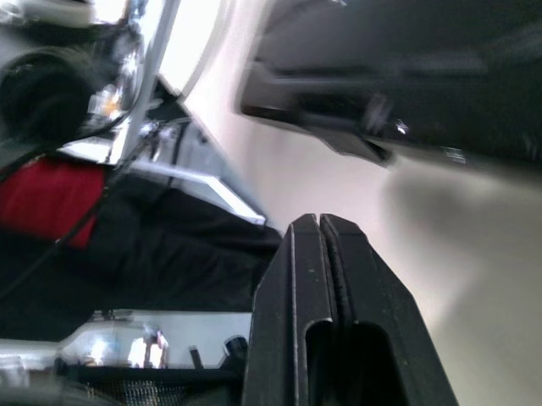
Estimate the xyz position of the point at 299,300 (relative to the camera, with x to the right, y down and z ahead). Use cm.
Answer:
(0.6, 1.8, 6.2)

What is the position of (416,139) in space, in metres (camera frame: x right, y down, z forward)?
(0.038, -0.016, 0.085)

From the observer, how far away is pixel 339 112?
4.32 inches

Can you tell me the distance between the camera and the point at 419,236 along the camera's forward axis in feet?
0.377

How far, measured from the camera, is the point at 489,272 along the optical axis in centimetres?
9.4

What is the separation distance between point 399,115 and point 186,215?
0.809 meters

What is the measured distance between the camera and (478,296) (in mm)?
94

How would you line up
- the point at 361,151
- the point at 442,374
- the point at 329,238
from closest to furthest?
1. the point at 442,374
2. the point at 329,238
3. the point at 361,151

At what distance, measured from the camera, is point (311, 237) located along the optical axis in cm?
7.7

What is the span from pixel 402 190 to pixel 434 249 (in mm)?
25

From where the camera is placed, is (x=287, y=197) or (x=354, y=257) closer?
(x=354, y=257)

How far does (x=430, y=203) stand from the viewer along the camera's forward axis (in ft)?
0.374

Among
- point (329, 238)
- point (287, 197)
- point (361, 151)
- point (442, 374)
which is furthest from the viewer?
point (287, 197)

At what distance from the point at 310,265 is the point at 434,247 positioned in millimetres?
62

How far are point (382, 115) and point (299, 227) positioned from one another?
1.66 inches

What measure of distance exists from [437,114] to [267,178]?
0.133 metres

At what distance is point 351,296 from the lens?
2.42 inches

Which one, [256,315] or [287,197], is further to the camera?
[287,197]

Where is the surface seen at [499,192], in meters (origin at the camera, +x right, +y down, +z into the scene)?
(0.067, -0.003, 0.097)

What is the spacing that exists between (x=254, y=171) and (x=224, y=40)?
15.8 cm

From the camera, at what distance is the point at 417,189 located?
4.67 inches

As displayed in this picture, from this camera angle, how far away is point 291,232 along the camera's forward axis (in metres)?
0.079
